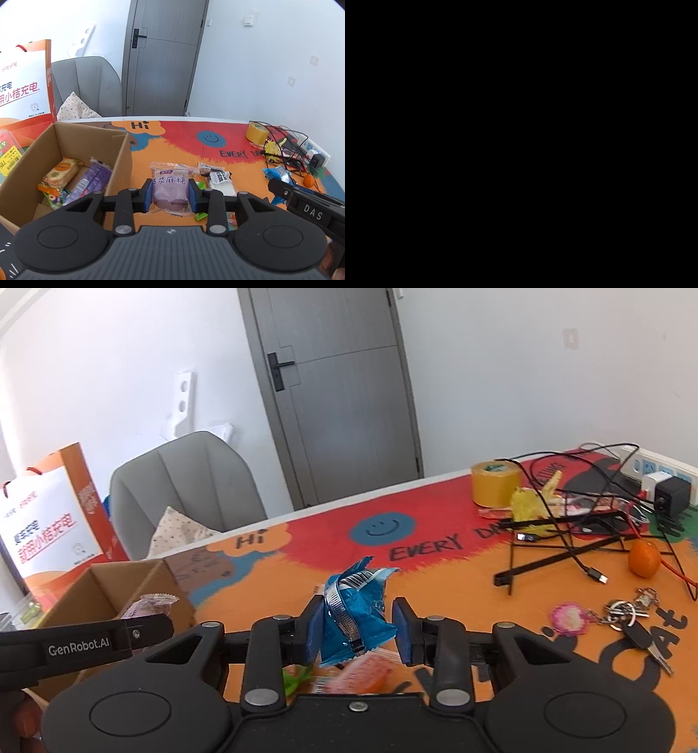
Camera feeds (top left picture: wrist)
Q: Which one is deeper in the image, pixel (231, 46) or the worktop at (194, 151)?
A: Pixel (231, 46) is further away.
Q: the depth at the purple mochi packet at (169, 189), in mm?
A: Around 133 mm.
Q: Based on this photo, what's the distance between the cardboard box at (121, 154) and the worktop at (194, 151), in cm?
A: 24.3 cm or so.
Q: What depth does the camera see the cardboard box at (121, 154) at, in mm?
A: I'd estimate 209 mm.
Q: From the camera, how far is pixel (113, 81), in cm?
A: Its depth is about 81.4 cm.
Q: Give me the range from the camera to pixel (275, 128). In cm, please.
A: 68.0 cm or so.
